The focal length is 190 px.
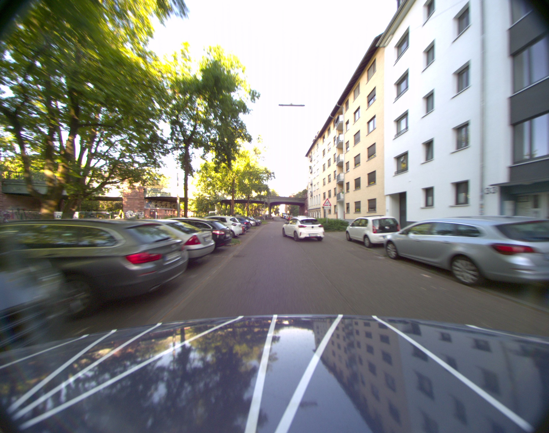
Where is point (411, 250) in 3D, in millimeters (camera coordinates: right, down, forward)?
(4102, 956, 5799)

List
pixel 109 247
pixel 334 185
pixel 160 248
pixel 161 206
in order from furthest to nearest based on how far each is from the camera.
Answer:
pixel 161 206 > pixel 334 185 > pixel 160 248 > pixel 109 247

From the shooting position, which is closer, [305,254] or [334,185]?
[305,254]

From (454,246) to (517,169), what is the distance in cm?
726

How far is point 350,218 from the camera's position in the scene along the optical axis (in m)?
24.4

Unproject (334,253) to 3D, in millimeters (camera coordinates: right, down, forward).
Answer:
(2595, 1533, 8553)

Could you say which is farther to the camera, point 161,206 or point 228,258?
point 161,206

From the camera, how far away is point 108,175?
52.0ft

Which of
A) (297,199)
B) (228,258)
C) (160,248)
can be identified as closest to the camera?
(160,248)

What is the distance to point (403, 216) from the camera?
16383 millimetres

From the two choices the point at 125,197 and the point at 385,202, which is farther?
the point at 125,197

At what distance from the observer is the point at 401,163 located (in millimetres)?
15564

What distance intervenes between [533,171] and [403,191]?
23.1 feet

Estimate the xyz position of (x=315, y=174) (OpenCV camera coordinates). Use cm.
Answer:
(914, -1016, 4473)

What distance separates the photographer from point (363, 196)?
69.4ft

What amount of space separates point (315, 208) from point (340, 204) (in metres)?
14.1

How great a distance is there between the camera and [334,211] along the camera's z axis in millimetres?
31011

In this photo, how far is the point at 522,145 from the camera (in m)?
8.31

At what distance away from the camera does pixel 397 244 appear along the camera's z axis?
6.58m

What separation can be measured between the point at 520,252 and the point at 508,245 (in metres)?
0.18

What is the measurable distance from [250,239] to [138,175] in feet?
36.9

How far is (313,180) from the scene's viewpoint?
149 feet

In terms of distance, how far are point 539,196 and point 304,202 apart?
1918 inches
